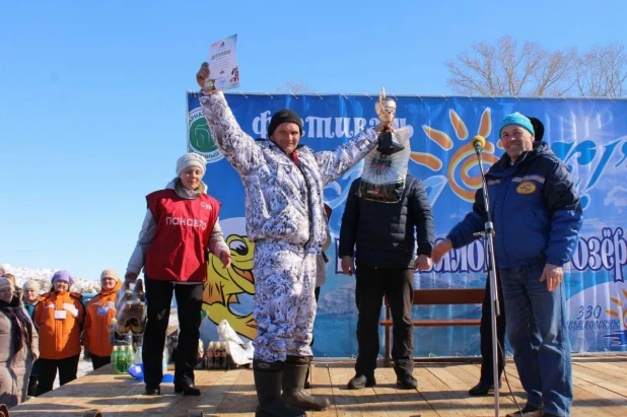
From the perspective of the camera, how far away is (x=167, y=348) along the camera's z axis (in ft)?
18.5

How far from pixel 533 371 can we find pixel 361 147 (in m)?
1.59

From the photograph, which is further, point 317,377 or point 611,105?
point 611,105

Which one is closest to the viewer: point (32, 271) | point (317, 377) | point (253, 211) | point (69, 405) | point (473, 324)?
point (253, 211)

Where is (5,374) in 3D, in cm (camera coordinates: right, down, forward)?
(-266, 143, 517)

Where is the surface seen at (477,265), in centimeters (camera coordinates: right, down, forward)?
(175, 61, 639)

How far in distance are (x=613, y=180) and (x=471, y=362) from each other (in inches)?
103

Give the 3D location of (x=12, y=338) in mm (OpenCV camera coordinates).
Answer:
(-2663, 1150, 5305)

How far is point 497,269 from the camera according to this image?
361 cm

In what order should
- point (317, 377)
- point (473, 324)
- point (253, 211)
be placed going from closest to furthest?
point (253, 211) → point (317, 377) → point (473, 324)

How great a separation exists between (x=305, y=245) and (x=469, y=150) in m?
3.80

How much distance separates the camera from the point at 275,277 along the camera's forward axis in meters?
3.04

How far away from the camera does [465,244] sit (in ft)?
11.6

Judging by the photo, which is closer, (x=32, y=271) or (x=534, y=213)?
(x=534, y=213)

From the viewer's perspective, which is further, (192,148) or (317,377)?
(192,148)

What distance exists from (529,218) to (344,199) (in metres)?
3.34

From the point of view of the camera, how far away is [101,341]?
598cm

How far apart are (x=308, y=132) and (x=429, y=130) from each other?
4.30 feet

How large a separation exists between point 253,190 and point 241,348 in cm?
276

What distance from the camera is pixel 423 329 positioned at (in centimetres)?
631

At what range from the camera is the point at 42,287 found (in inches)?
635

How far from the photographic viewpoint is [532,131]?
3.37m

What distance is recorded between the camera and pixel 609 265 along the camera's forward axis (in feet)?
21.0
